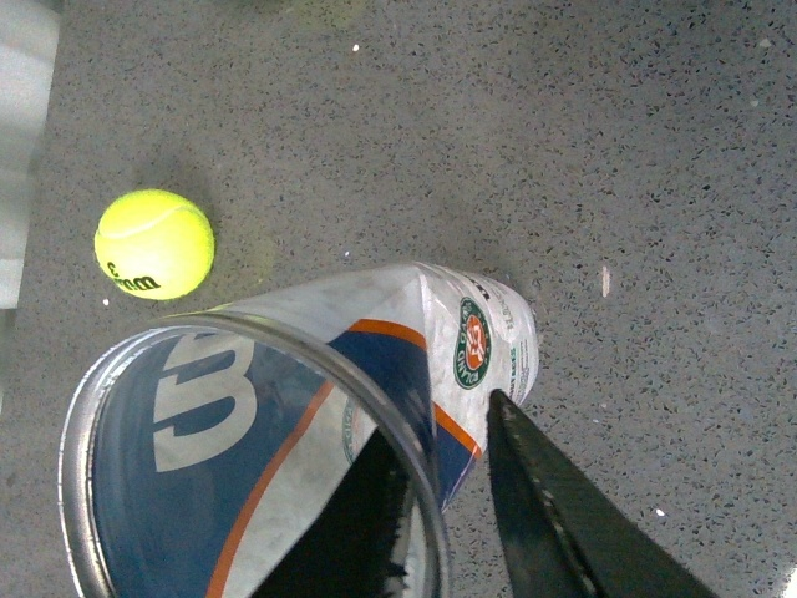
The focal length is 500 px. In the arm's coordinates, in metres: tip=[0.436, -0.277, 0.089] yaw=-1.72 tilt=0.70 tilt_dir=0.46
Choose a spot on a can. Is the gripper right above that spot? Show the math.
Can: at (214, 430)
Going straight down, the gripper lands at: (556, 360)
Offset right in the picture ≈ -0.050 m
Offset up in the picture ≈ -0.008 m
Picture right, in the arm's axes = (cos(yaw), sin(yaw)) = (cos(-1.72), sin(-1.72)) = (-0.149, -0.989)
Picture up, in the arm's axes = (-sin(yaw), cos(yaw)) = (0.989, -0.149)
Move = offset right * picture right + offset up * picture up = -0.050 * (-0.149, -0.989) + (-0.008) * (0.989, -0.149) = (0.000, 0.051) m
Goal = tip + move = (0.436, -0.277) + (0.000, 0.051) = (0.436, -0.226) m
Length of the move = sqrt(0.000^2 + 0.051^2) = 0.051 m
Lined up (within 0.02 m)? 0.051 >= 0.02, so no
